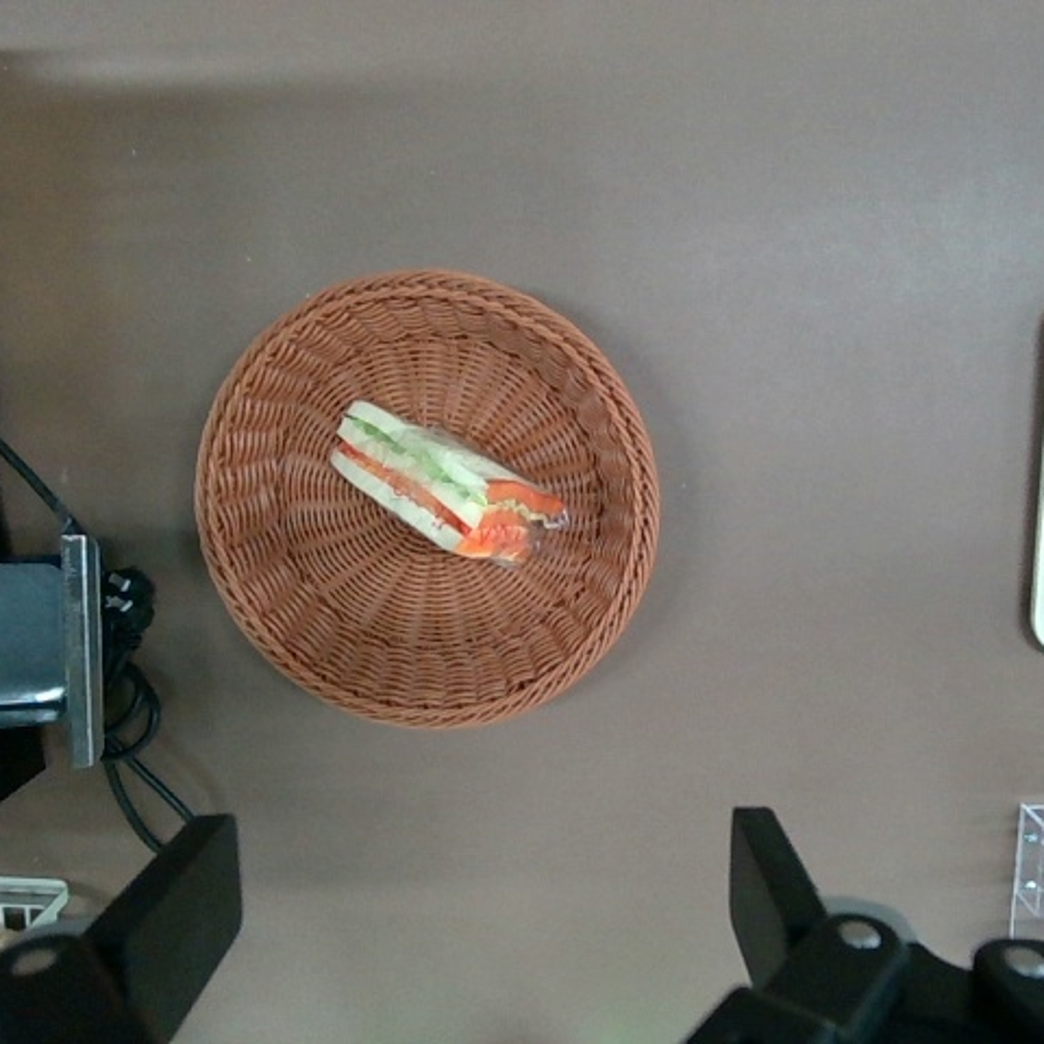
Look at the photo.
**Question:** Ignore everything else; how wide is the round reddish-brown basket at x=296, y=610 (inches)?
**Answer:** About 11.5 in

